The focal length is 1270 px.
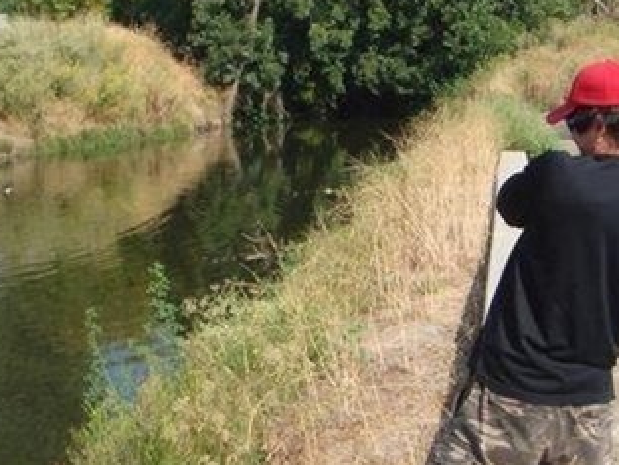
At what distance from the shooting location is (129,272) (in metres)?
15.0

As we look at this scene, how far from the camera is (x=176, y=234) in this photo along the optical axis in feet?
58.8

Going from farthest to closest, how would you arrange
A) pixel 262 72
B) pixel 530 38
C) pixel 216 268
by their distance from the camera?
1. pixel 262 72
2. pixel 530 38
3. pixel 216 268

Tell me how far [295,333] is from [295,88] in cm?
3192

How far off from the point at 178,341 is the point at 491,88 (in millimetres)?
15917

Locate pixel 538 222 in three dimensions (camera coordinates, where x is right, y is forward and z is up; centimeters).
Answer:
(63, 347, 3)

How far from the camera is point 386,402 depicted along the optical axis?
6.80 m

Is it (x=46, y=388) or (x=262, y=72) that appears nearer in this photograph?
(x=46, y=388)

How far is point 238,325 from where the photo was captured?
8.86 meters

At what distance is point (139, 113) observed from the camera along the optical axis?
33.5 meters

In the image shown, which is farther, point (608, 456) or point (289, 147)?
point (289, 147)

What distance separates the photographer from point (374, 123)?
125ft

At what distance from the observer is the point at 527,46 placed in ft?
98.1

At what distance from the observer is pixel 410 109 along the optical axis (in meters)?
37.7

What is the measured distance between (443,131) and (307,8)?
20.4 m

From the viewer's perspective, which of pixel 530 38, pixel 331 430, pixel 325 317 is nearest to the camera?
pixel 331 430

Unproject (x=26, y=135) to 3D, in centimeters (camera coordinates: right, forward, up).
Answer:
(-663, 2974, 227)

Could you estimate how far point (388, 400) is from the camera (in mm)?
6825

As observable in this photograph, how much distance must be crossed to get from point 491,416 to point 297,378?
12.5ft

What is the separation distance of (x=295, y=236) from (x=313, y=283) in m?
7.14

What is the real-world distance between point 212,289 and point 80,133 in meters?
19.1

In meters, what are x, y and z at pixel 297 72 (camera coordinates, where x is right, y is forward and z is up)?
(-0.37, 38.90, 4.92)

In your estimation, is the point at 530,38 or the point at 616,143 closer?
the point at 616,143
